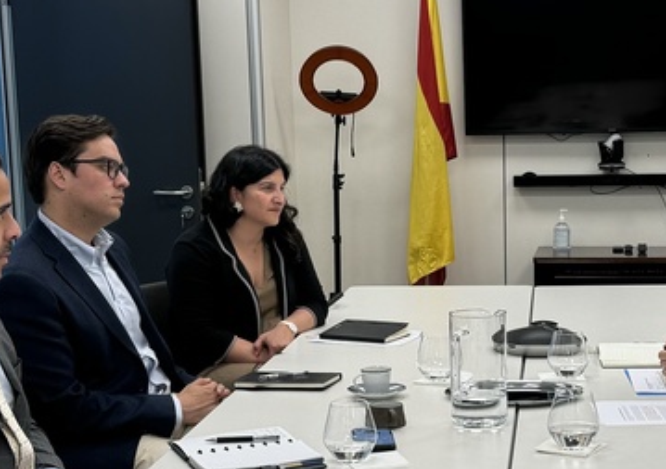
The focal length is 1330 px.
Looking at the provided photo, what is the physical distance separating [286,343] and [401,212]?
3.32m

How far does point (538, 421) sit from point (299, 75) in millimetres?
4252

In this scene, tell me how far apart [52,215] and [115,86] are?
241cm

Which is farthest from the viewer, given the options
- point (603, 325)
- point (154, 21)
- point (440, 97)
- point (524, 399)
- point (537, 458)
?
point (440, 97)

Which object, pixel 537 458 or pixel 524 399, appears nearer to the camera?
pixel 537 458

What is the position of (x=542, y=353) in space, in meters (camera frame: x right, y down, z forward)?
(0.59, 0.33, 3.73)

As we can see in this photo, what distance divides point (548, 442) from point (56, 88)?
12.2 feet

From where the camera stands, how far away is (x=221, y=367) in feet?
14.3

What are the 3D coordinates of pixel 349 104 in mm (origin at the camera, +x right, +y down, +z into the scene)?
(83, -652, 6752)

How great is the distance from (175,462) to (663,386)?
1255 millimetres

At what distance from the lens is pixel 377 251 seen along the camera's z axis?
7.57m

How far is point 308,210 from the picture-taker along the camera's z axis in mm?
7521

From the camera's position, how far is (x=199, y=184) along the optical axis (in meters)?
6.20

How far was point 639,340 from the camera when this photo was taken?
154 inches

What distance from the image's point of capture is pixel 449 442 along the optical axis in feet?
9.14

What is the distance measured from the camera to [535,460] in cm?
261

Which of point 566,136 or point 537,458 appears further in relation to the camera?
point 566,136

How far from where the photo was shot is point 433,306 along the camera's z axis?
15.5 ft

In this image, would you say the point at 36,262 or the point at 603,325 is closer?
the point at 36,262

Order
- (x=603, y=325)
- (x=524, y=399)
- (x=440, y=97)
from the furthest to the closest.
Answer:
(x=440, y=97), (x=603, y=325), (x=524, y=399)

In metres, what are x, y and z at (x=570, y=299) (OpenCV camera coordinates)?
(0.85, 0.23, 4.79)

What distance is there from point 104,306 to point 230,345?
2.94ft

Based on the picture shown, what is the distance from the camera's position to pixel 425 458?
265 cm
